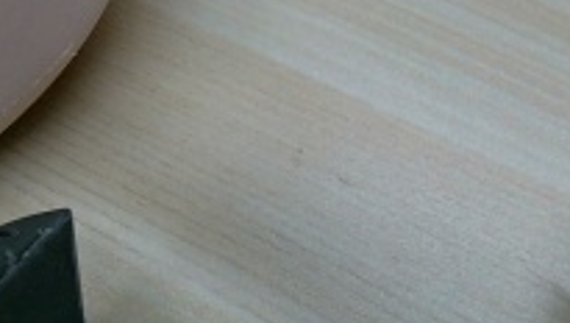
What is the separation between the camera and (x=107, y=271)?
0.11 metres

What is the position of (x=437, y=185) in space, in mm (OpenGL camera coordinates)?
(31, -5, -122)

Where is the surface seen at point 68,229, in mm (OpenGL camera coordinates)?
(-31, -10, -85)

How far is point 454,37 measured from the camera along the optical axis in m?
0.14

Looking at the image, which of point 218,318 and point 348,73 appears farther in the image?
point 348,73

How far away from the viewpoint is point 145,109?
0.437 feet

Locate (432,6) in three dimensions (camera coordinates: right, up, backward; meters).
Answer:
(0.035, 0.037, -0.146)

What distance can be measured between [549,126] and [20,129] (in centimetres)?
11.3

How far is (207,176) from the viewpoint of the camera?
12.4 cm

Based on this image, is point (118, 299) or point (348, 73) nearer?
point (118, 299)

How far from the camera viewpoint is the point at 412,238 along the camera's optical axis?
0.382 ft

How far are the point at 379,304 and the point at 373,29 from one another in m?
0.07

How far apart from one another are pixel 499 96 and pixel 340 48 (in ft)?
0.12

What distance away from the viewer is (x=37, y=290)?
2.98 inches

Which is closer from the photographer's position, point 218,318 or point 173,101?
point 218,318

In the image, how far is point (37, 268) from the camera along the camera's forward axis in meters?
0.08

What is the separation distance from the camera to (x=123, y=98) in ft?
0.44

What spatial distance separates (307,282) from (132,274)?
3.3 cm

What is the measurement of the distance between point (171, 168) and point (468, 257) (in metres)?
0.06

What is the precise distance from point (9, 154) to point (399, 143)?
82 millimetres

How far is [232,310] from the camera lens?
0.359ft
